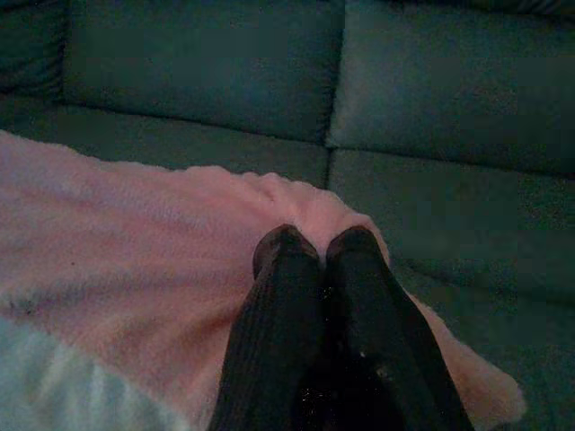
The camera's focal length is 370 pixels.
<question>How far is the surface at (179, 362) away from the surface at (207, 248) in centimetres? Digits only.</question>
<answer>3.5</answer>
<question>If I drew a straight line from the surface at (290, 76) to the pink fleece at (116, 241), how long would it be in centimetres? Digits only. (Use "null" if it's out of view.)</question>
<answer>62.0</answer>
